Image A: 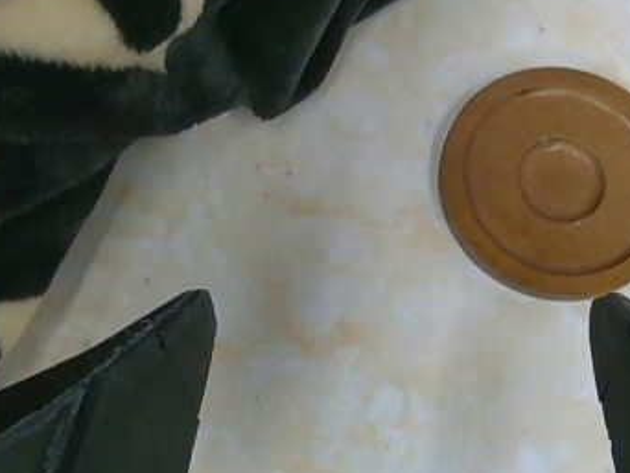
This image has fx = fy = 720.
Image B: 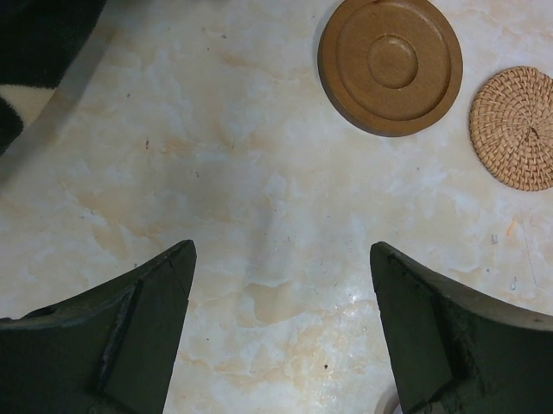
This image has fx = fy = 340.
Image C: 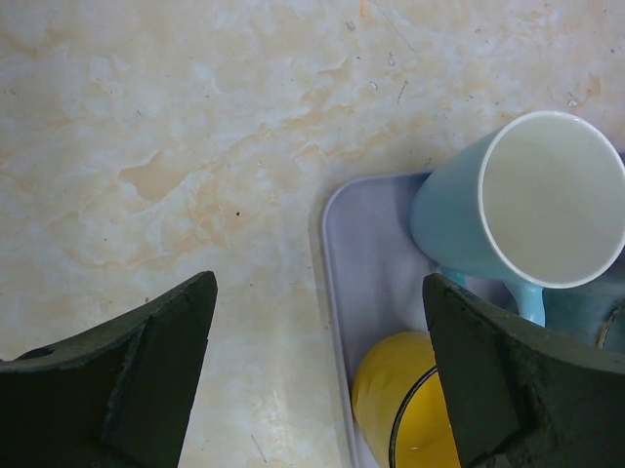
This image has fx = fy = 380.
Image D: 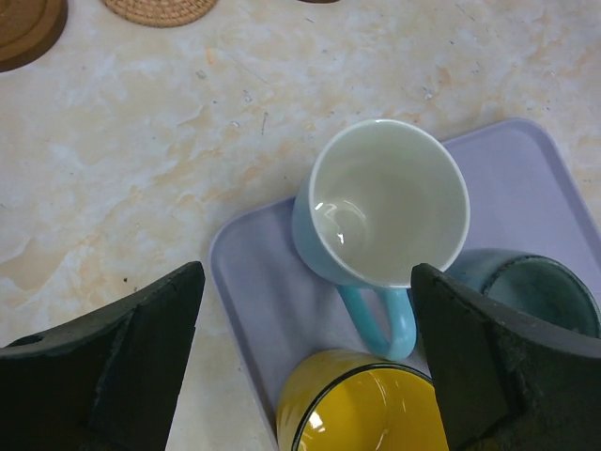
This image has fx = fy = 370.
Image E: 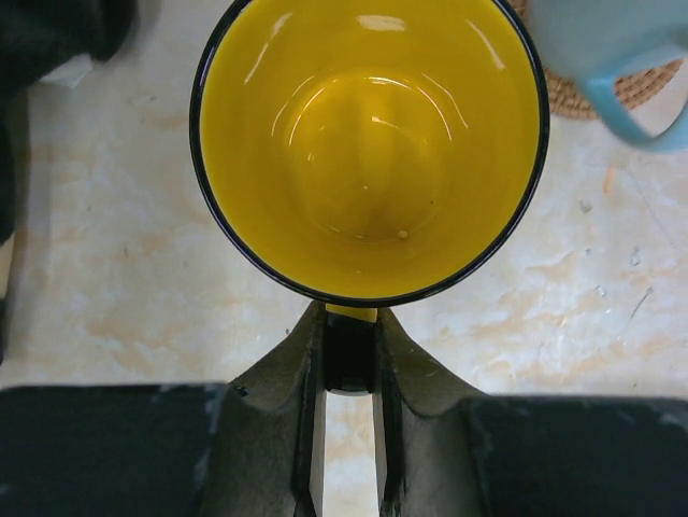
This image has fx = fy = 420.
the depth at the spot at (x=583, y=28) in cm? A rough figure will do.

roughly 16 centimeters

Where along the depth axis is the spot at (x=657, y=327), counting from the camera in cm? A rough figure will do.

roughly 22 centimeters

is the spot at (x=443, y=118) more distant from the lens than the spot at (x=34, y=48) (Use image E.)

no

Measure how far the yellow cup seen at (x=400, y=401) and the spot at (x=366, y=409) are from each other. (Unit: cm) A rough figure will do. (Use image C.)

roughly 4 centimeters

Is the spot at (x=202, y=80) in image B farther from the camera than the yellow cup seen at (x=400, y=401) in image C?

yes

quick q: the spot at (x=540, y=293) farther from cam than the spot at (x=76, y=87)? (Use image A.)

yes

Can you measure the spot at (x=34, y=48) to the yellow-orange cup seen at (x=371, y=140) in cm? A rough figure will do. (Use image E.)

roughly 17 centimeters

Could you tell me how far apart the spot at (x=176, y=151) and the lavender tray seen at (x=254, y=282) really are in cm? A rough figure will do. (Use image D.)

roughly 11 centimeters

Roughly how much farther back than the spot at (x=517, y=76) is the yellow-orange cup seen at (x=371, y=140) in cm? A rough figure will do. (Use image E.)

roughly 4 centimeters

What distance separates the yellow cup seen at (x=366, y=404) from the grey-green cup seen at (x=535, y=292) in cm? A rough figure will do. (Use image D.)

roughly 13 centimeters

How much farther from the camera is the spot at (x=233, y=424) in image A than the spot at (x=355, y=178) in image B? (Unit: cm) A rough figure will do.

6 centimeters

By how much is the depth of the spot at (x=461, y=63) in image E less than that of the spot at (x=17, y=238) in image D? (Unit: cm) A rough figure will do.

12 centimeters

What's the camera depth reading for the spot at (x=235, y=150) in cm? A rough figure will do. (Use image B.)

roughly 23 centimeters

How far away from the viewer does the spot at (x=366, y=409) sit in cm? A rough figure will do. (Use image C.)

roughly 21 centimeters

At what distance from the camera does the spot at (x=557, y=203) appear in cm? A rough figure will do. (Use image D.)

roughly 31 centimeters

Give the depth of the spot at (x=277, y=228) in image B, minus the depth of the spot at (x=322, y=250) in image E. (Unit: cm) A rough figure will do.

10 centimeters

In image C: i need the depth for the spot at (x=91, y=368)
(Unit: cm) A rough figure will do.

roughly 7 centimeters

